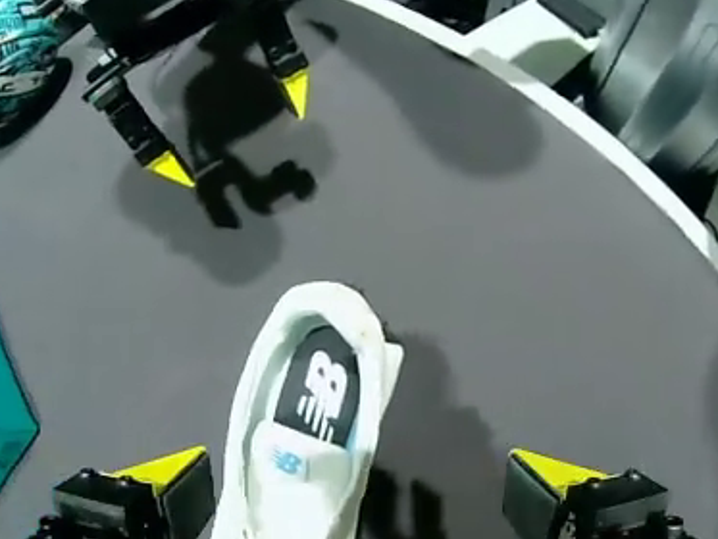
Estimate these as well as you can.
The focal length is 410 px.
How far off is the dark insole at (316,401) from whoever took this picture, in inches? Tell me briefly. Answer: Seen from the camera, the dark insole at (316,401) lies at a depth of 10 in.
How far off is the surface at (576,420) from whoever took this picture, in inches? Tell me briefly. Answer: Seen from the camera, the surface at (576,420) lies at a depth of 11 in.
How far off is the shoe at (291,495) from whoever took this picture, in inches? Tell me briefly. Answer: Seen from the camera, the shoe at (291,495) lies at a depth of 8 in.
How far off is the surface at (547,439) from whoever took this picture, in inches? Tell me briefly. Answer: Seen from the camera, the surface at (547,439) lies at a depth of 11 in.
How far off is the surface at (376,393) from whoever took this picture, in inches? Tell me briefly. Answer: Seen from the camera, the surface at (376,393) lies at a depth of 9 in.
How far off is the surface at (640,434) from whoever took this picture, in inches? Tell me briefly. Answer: Seen from the camera, the surface at (640,434) lies at a depth of 11 in.
